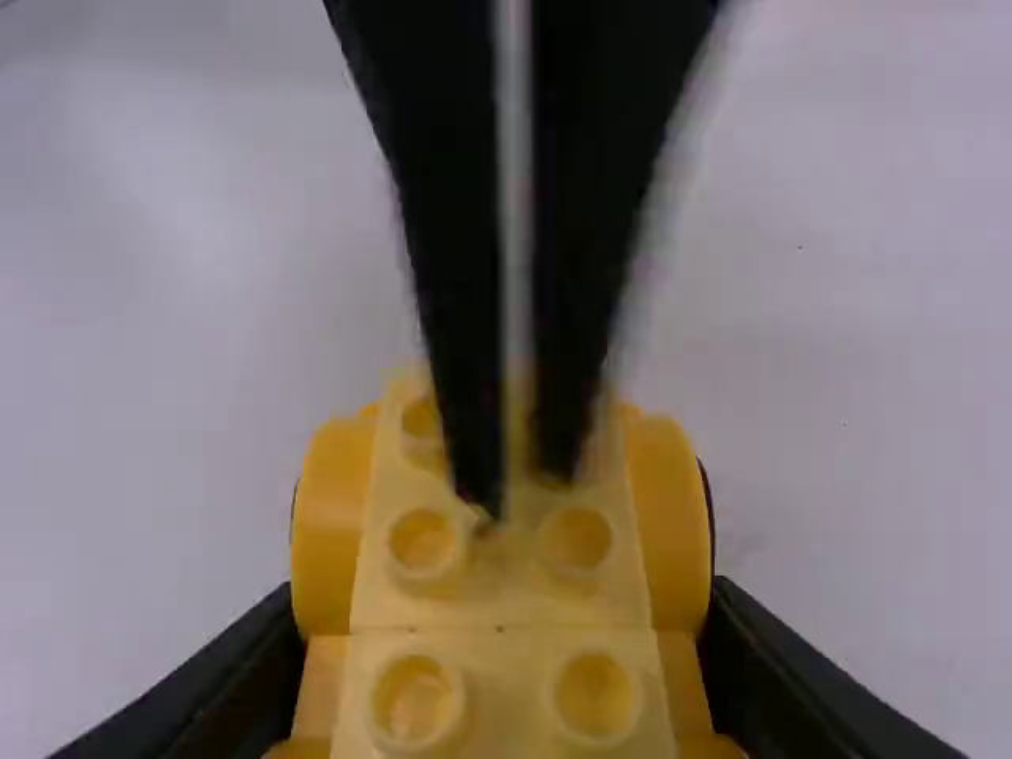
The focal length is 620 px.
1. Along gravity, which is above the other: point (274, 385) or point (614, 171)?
The one that's higher is point (614, 171).
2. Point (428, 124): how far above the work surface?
Point (428, 124) is 3.3 inches above the work surface.
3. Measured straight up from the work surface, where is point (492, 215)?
Relative to the work surface, the height of point (492, 215) is 3.1 inches.
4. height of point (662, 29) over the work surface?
Relative to the work surface, the height of point (662, 29) is 3.5 inches.
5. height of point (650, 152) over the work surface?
Point (650, 152) is 3.2 inches above the work surface.
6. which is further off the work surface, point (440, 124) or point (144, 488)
The one that's higher is point (440, 124).
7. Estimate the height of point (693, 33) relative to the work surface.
Relative to the work surface, the height of point (693, 33) is 3.5 inches.
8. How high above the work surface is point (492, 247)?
Relative to the work surface, the height of point (492, 247) is 3.0 inches.
